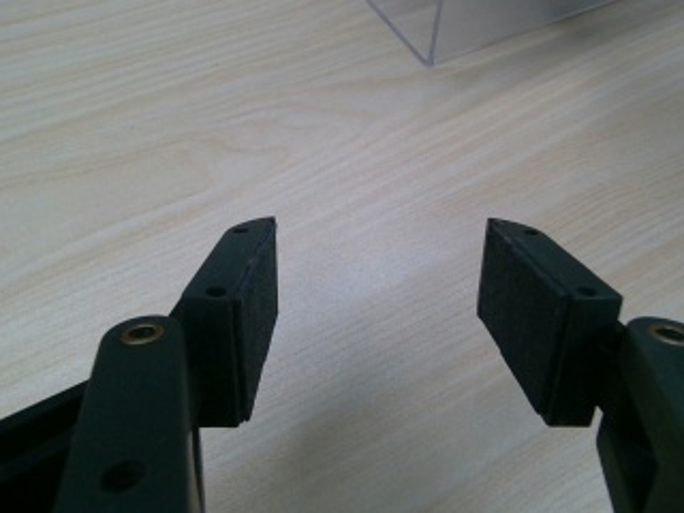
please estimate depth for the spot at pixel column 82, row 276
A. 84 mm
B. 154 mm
B
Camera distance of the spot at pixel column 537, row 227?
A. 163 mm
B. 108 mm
A
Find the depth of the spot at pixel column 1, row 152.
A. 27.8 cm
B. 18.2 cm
B
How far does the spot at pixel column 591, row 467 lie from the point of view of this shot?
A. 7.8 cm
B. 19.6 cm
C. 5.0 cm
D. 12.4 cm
D
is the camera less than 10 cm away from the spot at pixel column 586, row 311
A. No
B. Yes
B
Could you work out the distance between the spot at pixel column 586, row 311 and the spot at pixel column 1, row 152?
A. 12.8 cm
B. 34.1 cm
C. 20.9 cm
C
